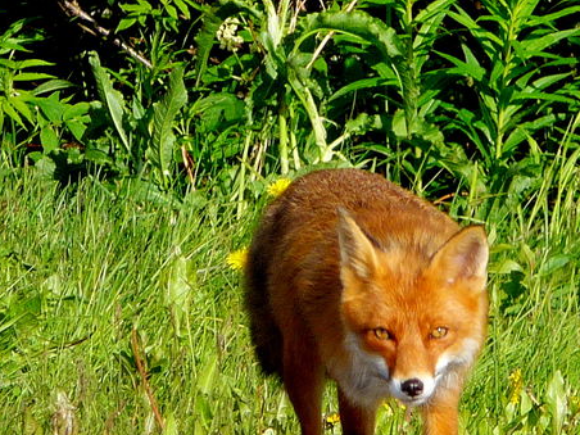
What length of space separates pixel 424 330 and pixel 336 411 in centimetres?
377

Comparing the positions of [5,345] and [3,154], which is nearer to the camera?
[5,345]

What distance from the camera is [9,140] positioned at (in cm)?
1960

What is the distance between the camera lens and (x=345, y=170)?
13501 mm

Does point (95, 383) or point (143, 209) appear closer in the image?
point (95, 383)

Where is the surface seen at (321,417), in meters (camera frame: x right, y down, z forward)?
(0.12, 0.76, 11.01)

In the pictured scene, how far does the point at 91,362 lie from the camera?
14.6m

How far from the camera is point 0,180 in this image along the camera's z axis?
60.4 ft

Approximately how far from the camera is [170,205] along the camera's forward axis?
17499 mm

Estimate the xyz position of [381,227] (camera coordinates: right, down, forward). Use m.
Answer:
(0.36, 0.04, 11.24)

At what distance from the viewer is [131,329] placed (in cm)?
1473

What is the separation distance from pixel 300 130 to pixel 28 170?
2.08 metres

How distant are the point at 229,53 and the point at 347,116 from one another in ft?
5.45

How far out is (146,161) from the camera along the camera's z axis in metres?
19.0

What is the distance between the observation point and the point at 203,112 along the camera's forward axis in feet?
62.1

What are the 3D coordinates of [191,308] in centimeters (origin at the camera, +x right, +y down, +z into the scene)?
(-51, 47, 1502)

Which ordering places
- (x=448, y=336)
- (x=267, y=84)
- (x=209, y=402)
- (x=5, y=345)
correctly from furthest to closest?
(x=267, y=84) → (x=5, y=345) → (x=209, y=402) → (x=448, y=336)

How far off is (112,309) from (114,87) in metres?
7.23

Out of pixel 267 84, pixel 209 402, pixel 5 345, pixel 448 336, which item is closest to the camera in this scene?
pixel 448 336

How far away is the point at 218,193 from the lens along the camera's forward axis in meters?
17.8

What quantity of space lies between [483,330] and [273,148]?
8174 mm

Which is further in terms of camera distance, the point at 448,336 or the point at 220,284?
the point at 220,284

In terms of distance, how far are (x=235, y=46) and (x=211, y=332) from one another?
217 inches
